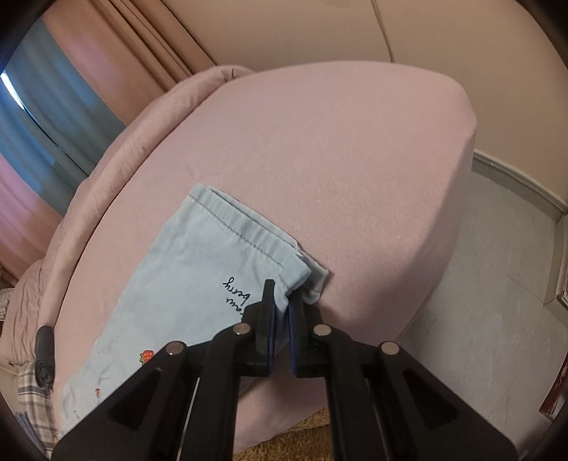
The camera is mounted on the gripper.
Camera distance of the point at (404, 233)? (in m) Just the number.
0.099
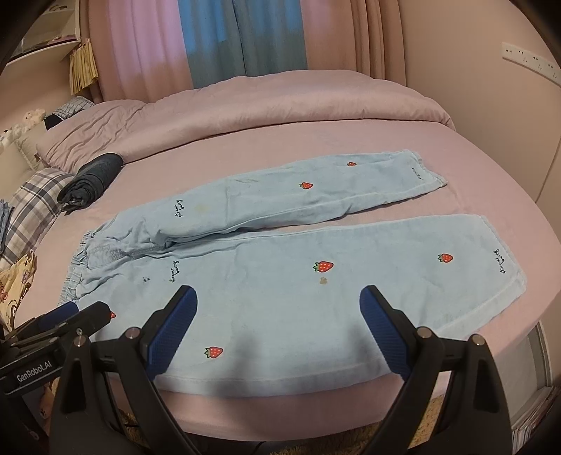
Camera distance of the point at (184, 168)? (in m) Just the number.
0.448
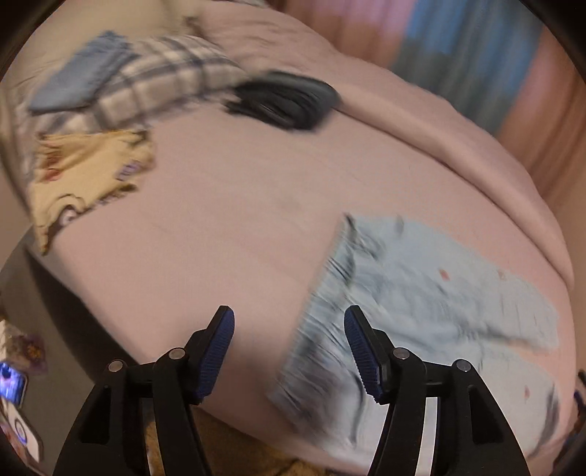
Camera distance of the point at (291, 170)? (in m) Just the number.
0.272
